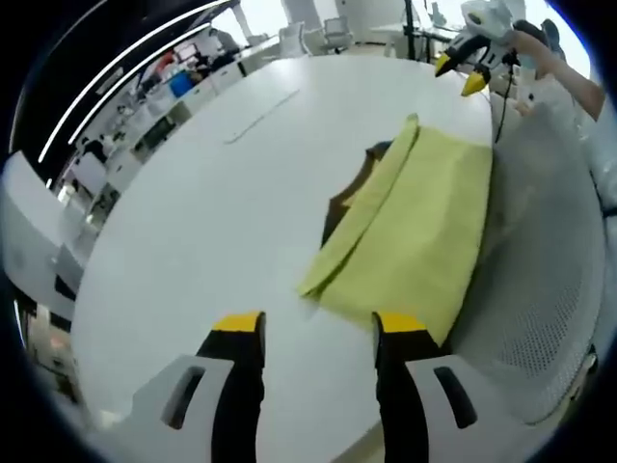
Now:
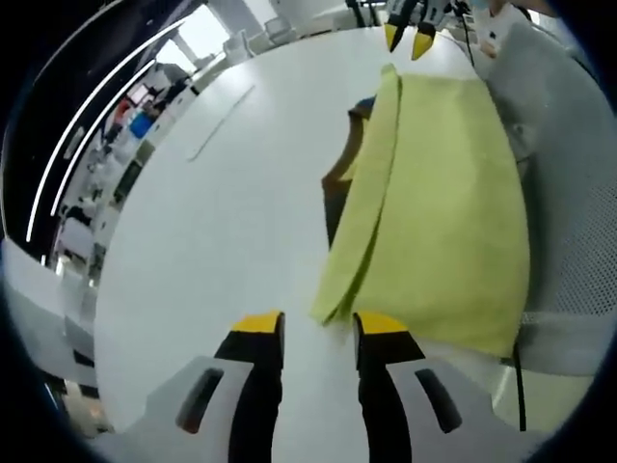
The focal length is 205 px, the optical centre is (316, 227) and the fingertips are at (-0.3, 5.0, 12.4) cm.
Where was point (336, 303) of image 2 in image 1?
[314, 285]
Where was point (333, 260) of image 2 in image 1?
[320, 257]
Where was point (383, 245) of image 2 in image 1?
[357, 258]
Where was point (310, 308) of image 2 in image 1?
[297, 285]
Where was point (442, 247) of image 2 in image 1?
[398, 274]
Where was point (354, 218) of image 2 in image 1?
[342, 235]
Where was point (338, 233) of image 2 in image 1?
[329, 242]
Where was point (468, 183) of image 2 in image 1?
[432, 235]
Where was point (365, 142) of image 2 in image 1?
[370, 180]
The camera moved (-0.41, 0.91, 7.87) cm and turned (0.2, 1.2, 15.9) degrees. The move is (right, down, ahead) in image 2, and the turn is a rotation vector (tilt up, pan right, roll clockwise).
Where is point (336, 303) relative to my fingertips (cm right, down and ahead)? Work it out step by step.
Match in image 1: (314, 285)
Lens distortion: too large to triangulate
Estimated depth ≈ 14.7 cm
Right of the camera ≈ 1.5 cm
Down from the camera ≈ 5.7 cm
From the fingertips = (right, down, depth) − fingertips = (1.5, 5.7, 14.7) − (-0.3, 5.0, 12.4) = (1.8, 0.7, 2.3) cm
Between the fingers? no
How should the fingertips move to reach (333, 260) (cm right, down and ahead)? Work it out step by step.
Match in image 1: (320, 257)
Lens distortion: small
Without the rotation = (320, 257) rotated by (-0.2, -1.2, -15.9) degrees = (324, 256)
Disparity in x = 324 − 333 = -9 px, too small to triangulate
Estimated depth ≈ 16.6 cm
Right of the camera = (x − centre x) × depth / focal length = (333 − 316) × 16.6 / 205 = 1.4 cm
Down from the camera = (y − centre y) × depth / focal length = (260 − 227) × 16.6 / 205 = 2.7 cm
From the fingertips = (right, down, depth) − fingertips = (1.4, 2.7, 16.6) − (-0.3, 5.0, 12.4) = (1.7, -2.3, 4.2) cm
Between the fingers? no
